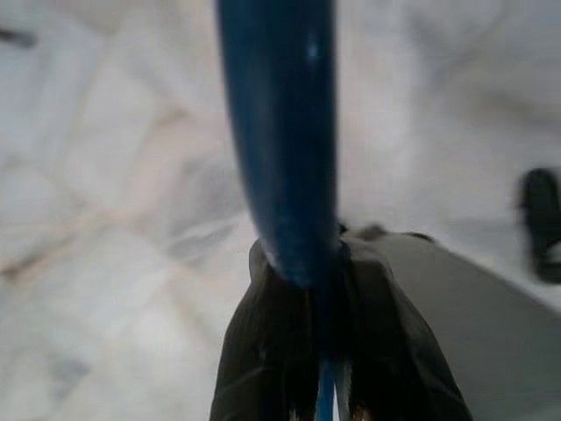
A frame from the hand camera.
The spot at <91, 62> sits 75.1 cm from the camera.
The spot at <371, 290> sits 6.6 cm from the camera.
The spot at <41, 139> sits 76.5 cm from the camera.
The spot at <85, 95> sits 75.2 cm from the camera.
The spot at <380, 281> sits 6.9 cm from the camera.
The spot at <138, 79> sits 73.2 cm from the camera.
